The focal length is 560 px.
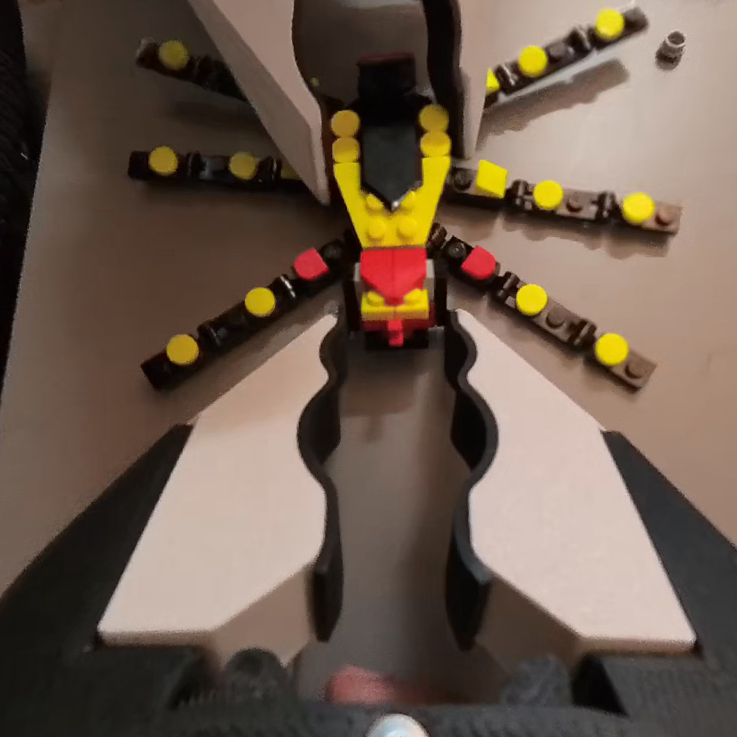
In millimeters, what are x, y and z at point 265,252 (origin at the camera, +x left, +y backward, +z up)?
(30, -170, 35)

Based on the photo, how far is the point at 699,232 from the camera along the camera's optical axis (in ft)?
0.503

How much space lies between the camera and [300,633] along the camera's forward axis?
0.238 ft

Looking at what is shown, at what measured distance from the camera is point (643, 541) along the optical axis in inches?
2.85

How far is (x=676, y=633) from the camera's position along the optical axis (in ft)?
0.203

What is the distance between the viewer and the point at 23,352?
0.562ft

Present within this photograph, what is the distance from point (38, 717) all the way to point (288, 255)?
0.427ft

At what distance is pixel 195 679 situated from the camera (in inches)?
2.45

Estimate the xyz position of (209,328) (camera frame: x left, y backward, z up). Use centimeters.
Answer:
(4.3, -15.6, 1.1)

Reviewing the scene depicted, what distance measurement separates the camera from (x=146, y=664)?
6.2 centimetres

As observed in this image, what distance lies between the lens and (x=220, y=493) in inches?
3.22

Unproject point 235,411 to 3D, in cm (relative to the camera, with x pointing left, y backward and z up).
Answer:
(2.3, -9.8, -0.7)

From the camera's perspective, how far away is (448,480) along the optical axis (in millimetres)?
145
